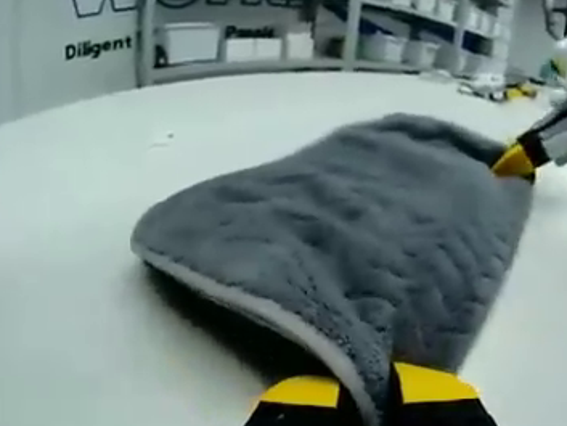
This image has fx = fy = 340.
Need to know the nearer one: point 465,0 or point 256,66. point 256,66
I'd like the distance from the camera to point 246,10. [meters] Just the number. 2.54
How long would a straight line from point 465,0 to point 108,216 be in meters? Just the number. 3.95
